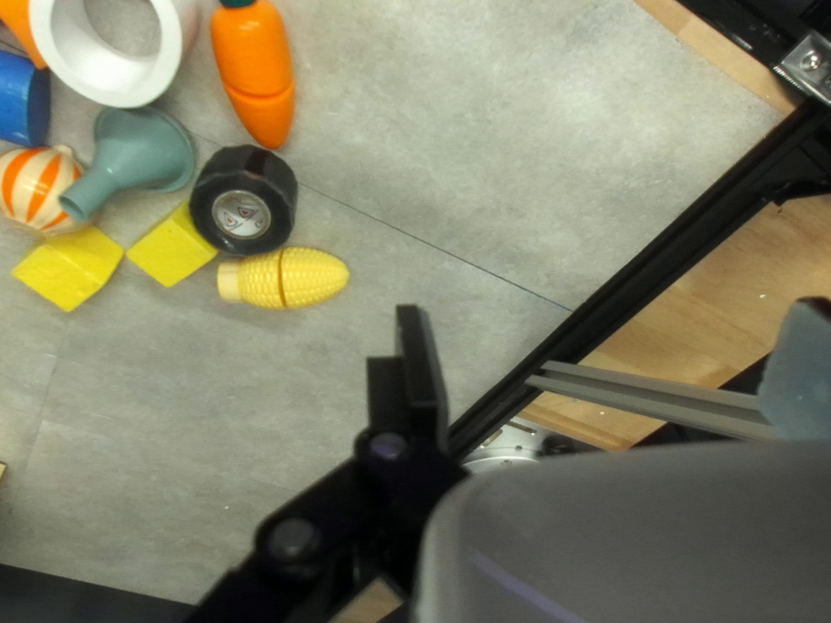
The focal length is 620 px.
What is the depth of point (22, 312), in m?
0.441
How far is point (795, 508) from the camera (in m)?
0.073
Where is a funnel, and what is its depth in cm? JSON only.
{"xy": [130, 161], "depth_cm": 32.3}
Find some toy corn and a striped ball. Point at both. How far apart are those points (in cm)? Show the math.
Toy corn: at (280, 277), depth ≈ 36.7 cm
Striped ball: at (32, 184), depth ≈ 31.4 cm
Difference across the image ≈ 12.5 cm
Depth difference = 36.7 - 31.4 = 5.3 cm
Distance = √(difference across the image² + depth difference²) = √(12.5² + 5.3²) = 13.6 cm
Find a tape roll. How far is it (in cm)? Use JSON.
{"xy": [243, 203], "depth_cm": 33.2}
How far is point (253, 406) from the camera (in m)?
0.507
